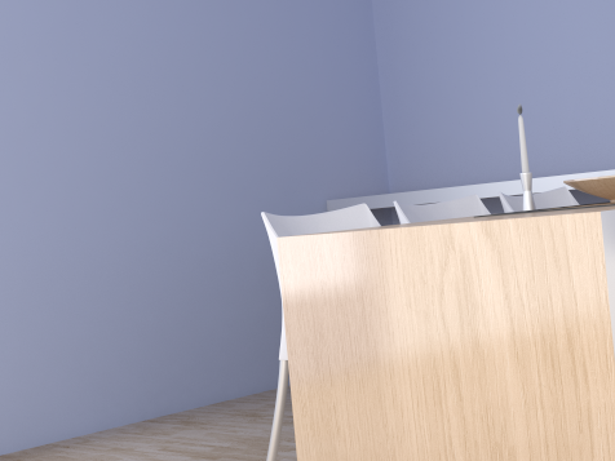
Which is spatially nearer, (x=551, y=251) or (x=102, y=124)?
(x=551, y=251)

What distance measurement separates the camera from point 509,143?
5334 millimetres

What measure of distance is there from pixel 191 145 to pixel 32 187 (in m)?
0.79

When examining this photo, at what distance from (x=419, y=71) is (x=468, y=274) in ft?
10.6

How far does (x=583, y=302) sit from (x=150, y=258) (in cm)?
278

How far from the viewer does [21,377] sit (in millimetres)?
4440

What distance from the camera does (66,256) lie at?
4600 mm

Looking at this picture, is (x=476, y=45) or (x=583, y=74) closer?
(x=583, y=74)

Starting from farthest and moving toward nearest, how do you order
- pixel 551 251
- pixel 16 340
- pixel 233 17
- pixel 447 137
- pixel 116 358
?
pixel 447 137 → pixel 233 17 → pixel 116 358 → pixel 16 340 → pixel 551 251

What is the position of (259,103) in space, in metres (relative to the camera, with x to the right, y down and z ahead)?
(-0.22, -0.59, 5.33)

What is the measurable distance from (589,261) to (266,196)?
10.1 ft

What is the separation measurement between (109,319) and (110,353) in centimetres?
13

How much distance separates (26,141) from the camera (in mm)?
4507

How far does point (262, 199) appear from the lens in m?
5.31

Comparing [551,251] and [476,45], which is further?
[476,45]

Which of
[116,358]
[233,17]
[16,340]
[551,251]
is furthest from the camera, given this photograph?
[233,17]

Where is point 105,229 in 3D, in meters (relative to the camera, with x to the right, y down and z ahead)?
(-0.81, -0.01, 4.72)

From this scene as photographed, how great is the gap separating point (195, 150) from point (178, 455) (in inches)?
61.0

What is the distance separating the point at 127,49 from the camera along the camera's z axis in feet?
15.9

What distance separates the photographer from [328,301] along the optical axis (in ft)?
9.64

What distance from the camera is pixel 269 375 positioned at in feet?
17.3

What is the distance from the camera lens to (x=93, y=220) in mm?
4690

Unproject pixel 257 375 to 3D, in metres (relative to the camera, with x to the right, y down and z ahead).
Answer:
(-0.22, 0.65, 5.23)
